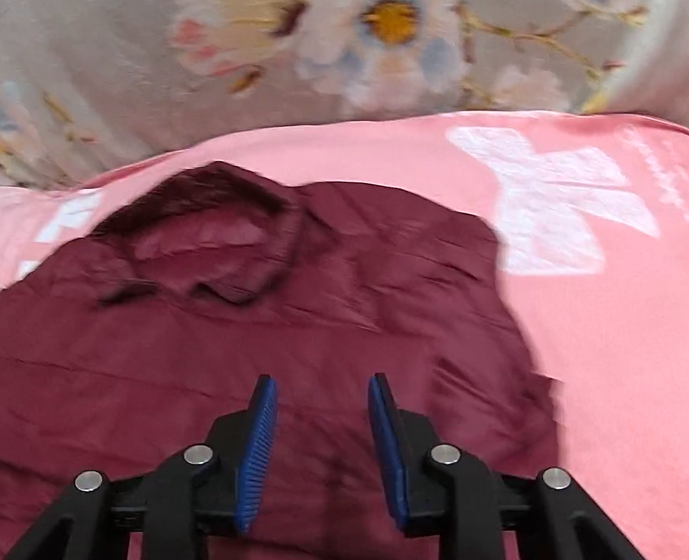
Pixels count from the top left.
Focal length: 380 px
Q1. Seen from the camera, which is farther off, the jacket located at (x=211, y=391) or the floral sheet located at (x=261, y=13)? Use a full sentence.
A1. As for the jacket located at (x=211, y=391) and the floral sheet located at (x=261, y=13), the farther away is the floral sheet.

Q2. Could you estimate how far the spot at pixel (x=138, y=229) is from the camera? [mm] Use a full sentence.
A2. The spot at pixel (x=138, y=229) appears at a camera distance of 353 mm.

Q3. The collar located at (x=205, y=236) — depth? [mm] Use a full sentence.
A3. The collar located at (x=205, y=236) has a depth from the camera of 340 mm.

